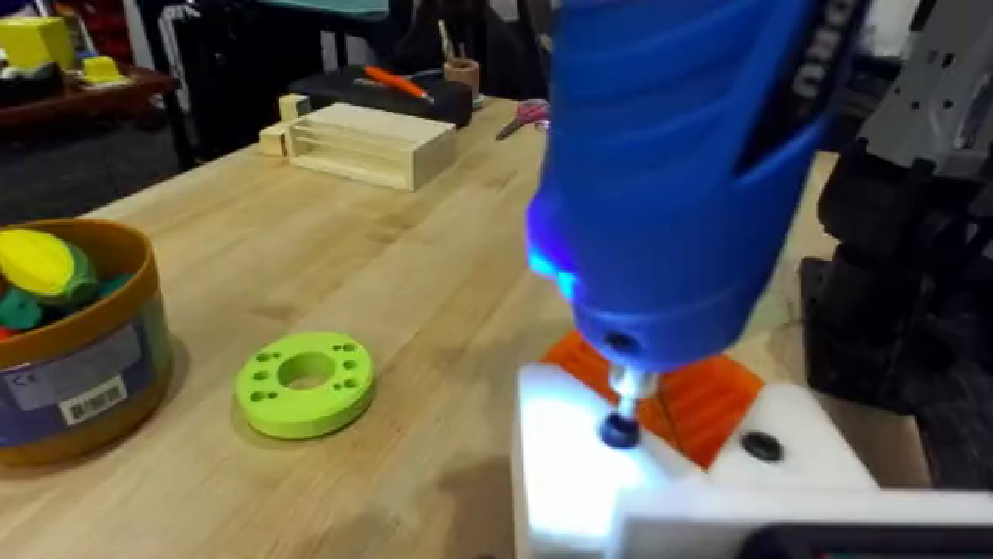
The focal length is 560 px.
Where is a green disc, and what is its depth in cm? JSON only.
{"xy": [304, 385], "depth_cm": 38.7}
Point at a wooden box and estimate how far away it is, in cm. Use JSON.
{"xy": [384, 148], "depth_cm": 67.2}
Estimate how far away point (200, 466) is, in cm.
33.4
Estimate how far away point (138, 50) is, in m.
3.038
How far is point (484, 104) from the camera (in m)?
0.982
